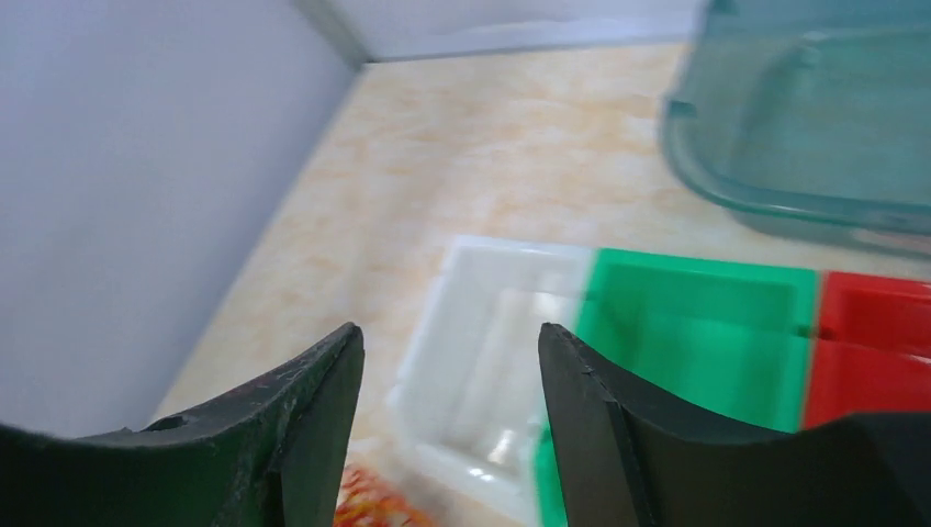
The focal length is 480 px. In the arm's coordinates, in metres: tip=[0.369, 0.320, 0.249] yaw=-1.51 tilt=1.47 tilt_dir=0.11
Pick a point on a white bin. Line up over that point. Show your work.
White bin: at (506, 250)
Where the gripper would land: (621, 465)
Gap right in the image: about -0.041 m
Gap up in the image: about 0.140 m
Image right, in the arm's axes = (cos(yaw), sin(yaw)) = (cos(-1.51), sin(-1.51)) = (0.061, -0.998)
Image up, in the arm's axes = (-sin(yaw), cos(yaw)) = (0.998, 0.061)
Move = gap right * image right + gap up * image up = -0.041 * (0.061, -0.998) + 0.140 * (0.998, 0.061) = (0.137, 0.049) m
Goal = tip + move = (0.369, 0.320) + (0.137, 0.049) = (0.506, 0.369) m
Length of the move = sqrt(0.137^2 + 0.049^2) = 0.145 m
Lined up to begin with (within 0.02 m)? 0.145 >= 0.02, so no
